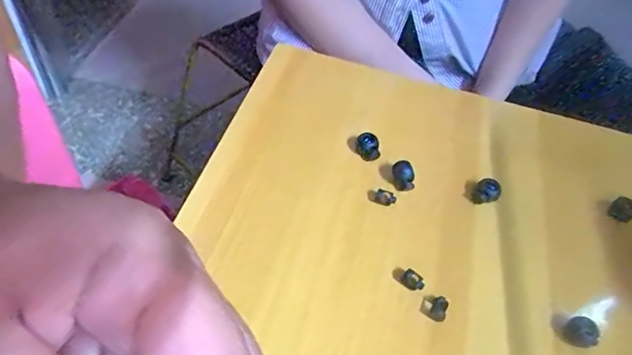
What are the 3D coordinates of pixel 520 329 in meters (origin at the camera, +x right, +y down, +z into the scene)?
(0.131, 0.098, 0.308)

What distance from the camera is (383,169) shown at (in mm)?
329

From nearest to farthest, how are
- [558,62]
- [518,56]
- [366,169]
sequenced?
[366,169] → [518,56] → [558,62]

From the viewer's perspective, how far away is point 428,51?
56.4 cm

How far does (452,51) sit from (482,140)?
0.238 meters

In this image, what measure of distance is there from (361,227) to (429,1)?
0.331m

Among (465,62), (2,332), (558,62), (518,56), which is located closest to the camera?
(2,332)

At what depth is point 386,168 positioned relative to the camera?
0.329 meters

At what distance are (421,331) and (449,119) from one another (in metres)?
0.168

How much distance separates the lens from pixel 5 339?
0.100 metres

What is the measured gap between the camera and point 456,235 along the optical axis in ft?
0.976

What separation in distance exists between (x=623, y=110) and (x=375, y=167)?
17.58 inches

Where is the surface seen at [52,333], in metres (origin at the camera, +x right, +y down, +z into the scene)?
(-0.058, 0.034, 0.105)

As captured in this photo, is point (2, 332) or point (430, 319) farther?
point (430, 319)

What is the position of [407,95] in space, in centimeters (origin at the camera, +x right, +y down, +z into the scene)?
(7.3, -6.6, 38.5)

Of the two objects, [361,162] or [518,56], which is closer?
[361,162]

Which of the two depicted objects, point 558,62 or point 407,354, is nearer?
point 407,354

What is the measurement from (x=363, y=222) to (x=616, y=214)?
0.179m

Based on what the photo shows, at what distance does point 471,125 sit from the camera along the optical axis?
0.357 m

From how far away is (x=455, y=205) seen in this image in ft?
1.036

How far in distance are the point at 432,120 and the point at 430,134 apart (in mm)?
14

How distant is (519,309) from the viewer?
0.311m

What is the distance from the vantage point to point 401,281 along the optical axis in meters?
0.275
